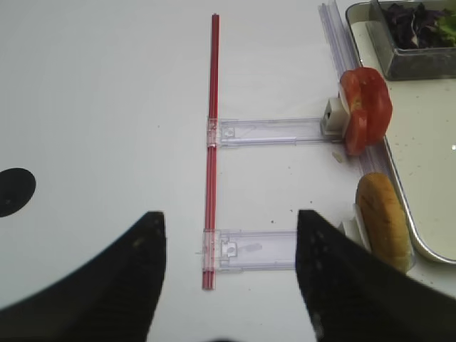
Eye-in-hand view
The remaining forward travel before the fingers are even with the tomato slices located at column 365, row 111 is 0.23 metres.
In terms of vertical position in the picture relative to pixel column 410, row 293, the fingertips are further up.
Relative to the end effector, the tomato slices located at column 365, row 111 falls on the right.
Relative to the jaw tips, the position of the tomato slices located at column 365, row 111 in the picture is higher.
